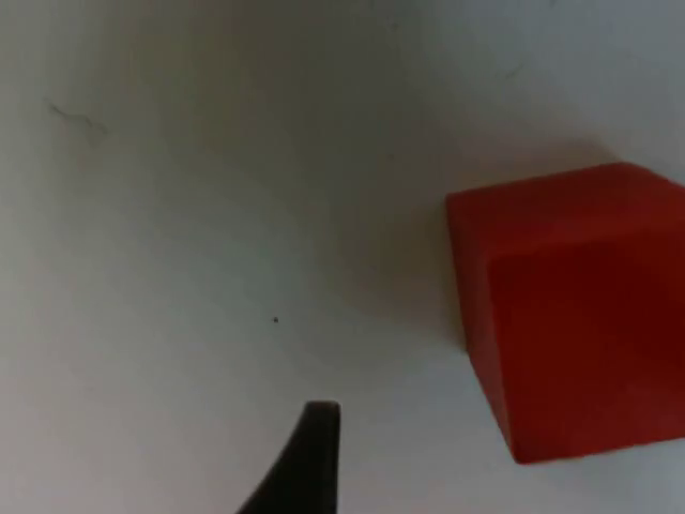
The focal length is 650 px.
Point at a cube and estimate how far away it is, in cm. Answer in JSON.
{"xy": [578, 311], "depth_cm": 13.8}
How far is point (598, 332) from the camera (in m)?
0.140
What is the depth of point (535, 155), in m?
0.182
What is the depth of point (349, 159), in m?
0.182
